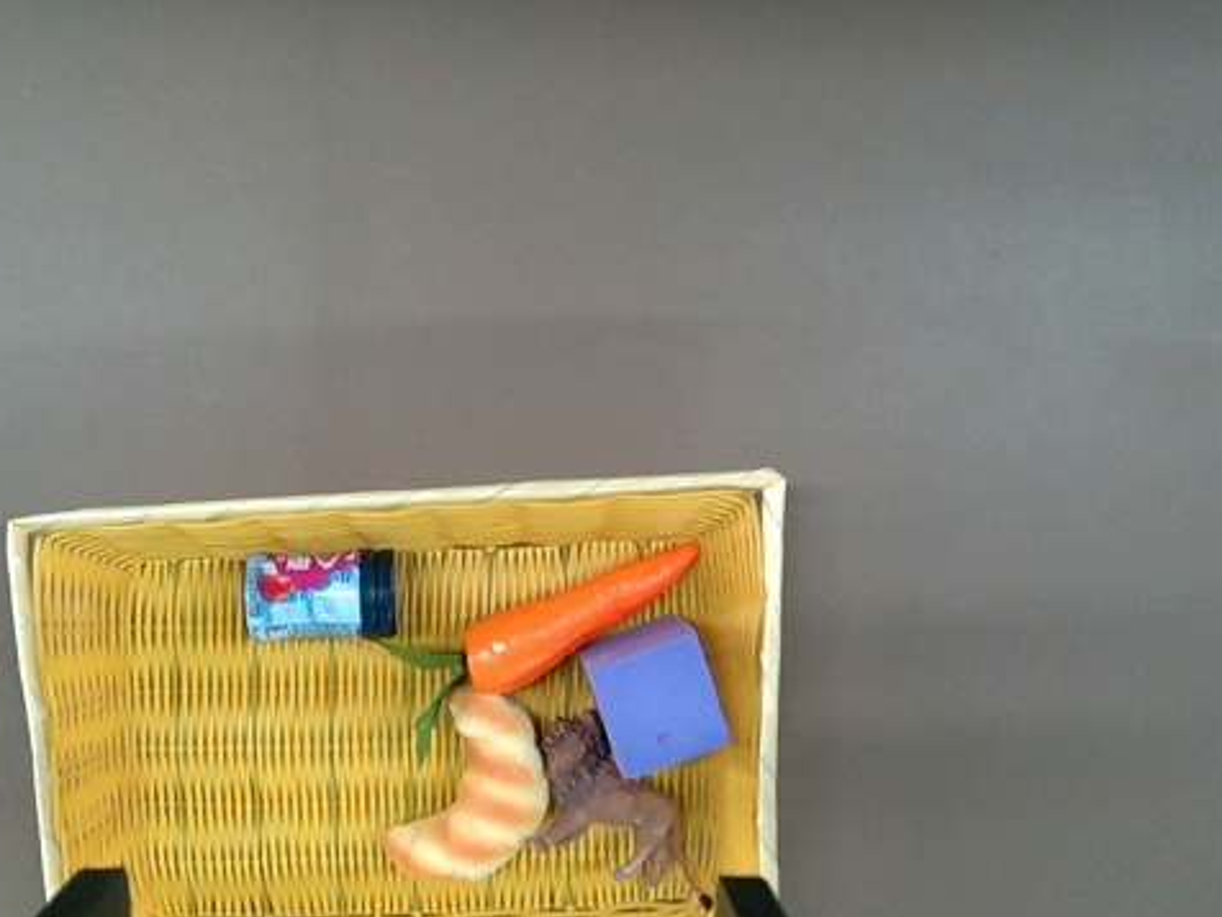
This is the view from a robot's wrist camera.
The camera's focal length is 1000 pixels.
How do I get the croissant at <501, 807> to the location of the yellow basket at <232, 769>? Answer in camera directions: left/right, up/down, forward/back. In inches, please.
left 6 inches, up 1 inch, forward 1 inch

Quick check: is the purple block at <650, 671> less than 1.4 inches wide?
no

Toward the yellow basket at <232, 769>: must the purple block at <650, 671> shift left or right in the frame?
left

